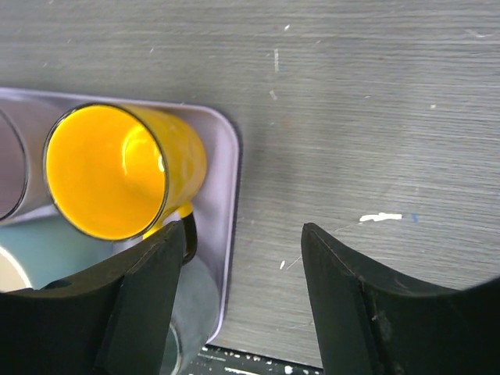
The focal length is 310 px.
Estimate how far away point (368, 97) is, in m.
0.23
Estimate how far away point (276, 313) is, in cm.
28.1
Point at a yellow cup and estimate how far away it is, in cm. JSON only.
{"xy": [126, 166], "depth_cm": 26.9}
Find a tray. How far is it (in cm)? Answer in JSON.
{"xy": [216, 201], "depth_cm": 26.8}
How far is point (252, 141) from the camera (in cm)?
25.5
